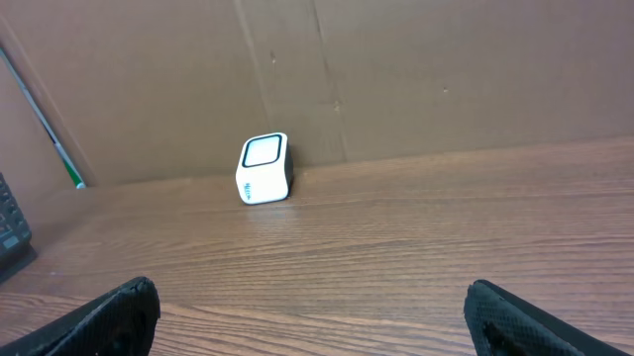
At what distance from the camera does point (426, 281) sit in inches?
12.88

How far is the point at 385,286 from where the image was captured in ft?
1.10

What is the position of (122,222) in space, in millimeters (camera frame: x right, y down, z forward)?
(-386, 92, 643)

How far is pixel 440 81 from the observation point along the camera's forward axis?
53.4cm

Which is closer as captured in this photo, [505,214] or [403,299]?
[403,299]

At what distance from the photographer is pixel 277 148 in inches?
23.03

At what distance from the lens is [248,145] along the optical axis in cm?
61.3

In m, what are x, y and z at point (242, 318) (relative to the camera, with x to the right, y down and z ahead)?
(-0.076, 0.151, 0.339)

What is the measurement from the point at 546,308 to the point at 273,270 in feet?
0.92

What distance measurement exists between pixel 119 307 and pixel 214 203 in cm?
56.1

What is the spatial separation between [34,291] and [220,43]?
1.691 ft

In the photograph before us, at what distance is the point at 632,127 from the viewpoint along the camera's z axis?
19.11 inches

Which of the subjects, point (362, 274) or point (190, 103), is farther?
point (190, 103)

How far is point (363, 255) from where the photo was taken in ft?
1.27

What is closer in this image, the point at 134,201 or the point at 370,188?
the point at 370,188

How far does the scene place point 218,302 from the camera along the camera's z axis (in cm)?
37.1

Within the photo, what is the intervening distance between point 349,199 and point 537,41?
364 millimetres

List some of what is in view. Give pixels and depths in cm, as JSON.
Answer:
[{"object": "scanner", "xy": [264, 168], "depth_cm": 55.1}, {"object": "brown cardboard wall", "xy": [396, 69], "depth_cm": 54.6}]
